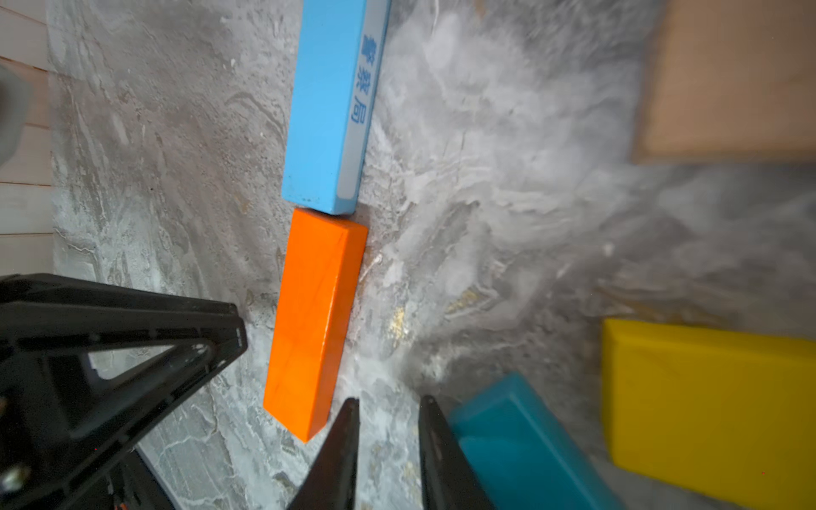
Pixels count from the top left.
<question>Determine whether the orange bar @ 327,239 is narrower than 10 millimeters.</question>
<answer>No</answer>
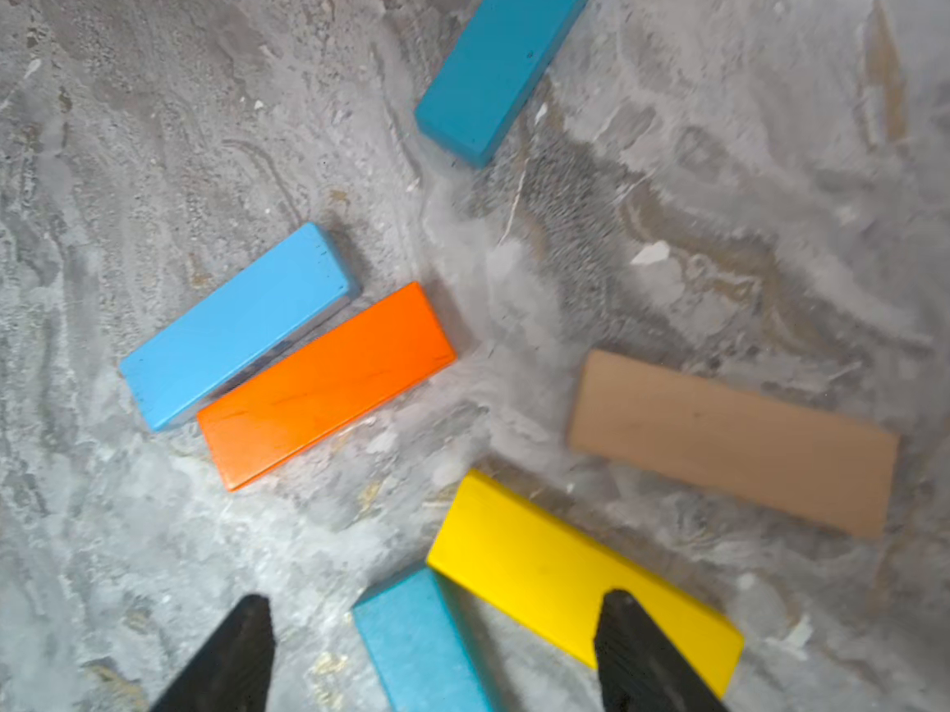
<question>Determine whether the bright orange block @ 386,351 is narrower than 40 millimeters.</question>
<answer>Yes</answer>
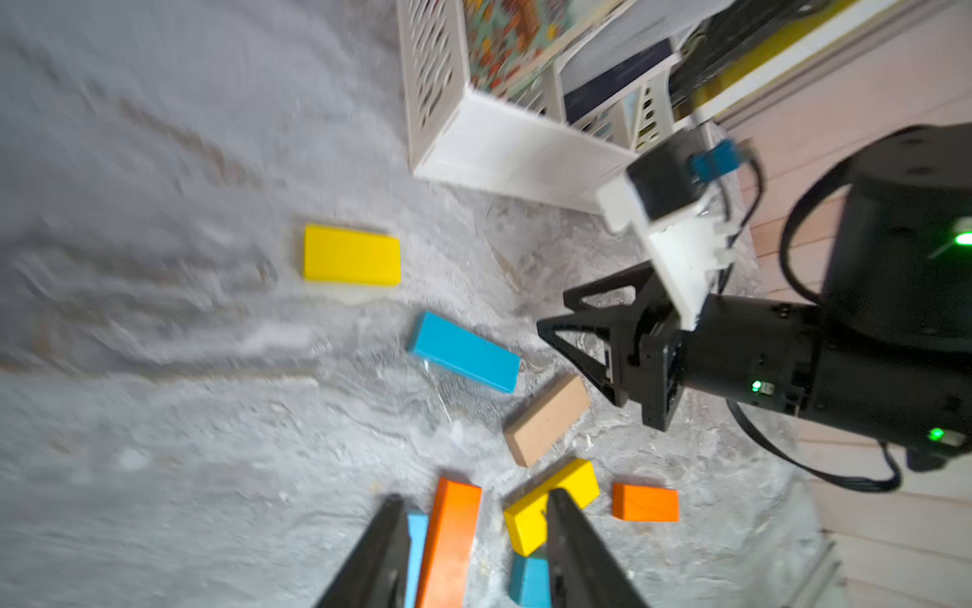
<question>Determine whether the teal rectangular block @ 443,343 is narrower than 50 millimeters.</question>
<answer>Yes</answer>
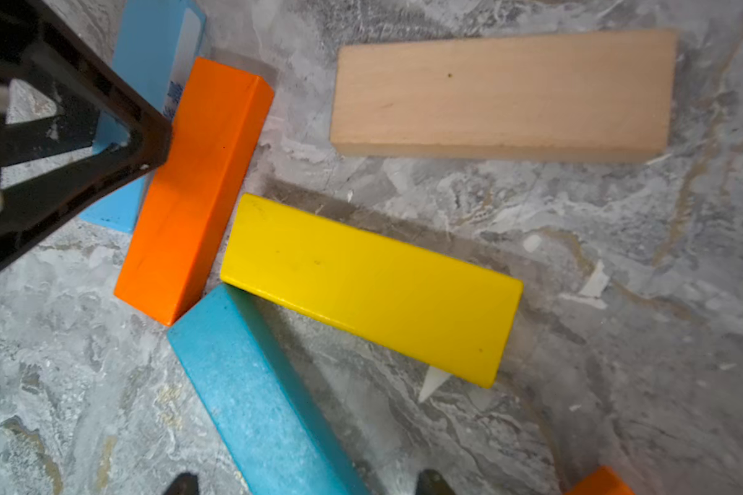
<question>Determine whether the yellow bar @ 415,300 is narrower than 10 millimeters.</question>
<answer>No</answer>
